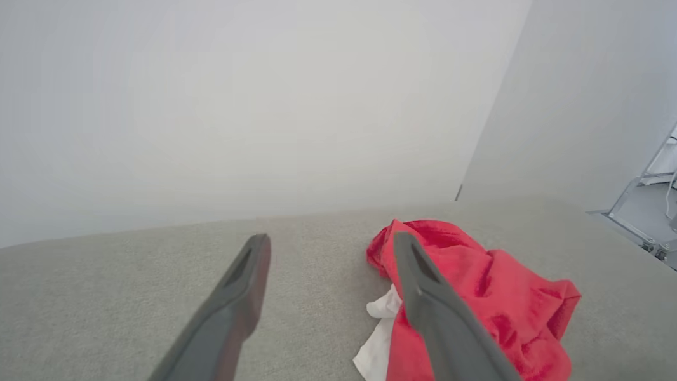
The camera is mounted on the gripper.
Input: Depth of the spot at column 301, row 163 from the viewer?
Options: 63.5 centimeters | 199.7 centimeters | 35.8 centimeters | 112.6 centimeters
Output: 63.5 centimeters
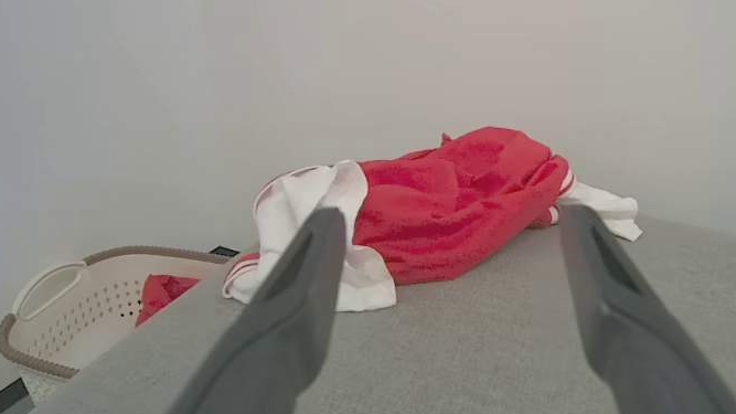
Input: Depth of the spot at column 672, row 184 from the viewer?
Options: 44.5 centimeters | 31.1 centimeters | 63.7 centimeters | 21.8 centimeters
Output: 63.7 centimeters
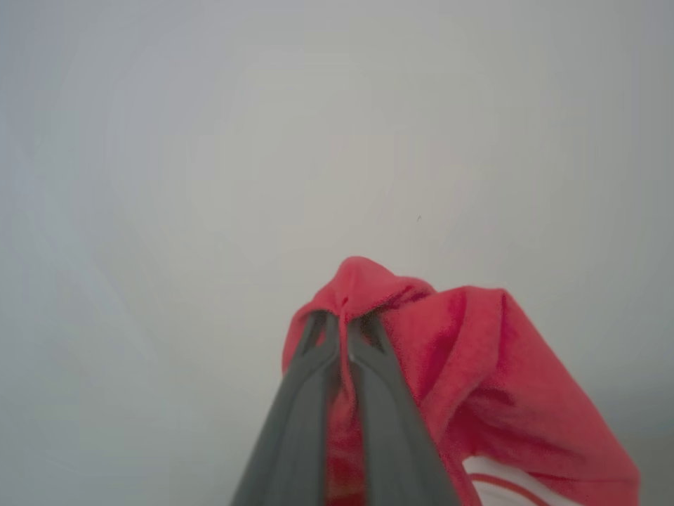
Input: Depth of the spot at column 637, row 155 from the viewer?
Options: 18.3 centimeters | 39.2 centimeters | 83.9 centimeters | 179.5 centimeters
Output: 39.2 centimeters
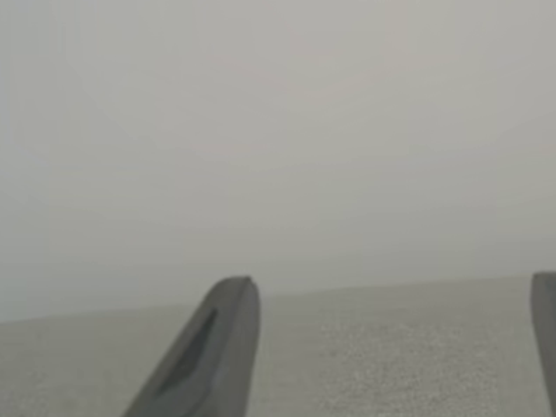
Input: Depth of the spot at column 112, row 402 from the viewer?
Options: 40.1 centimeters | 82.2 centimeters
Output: 40.1 centimeters
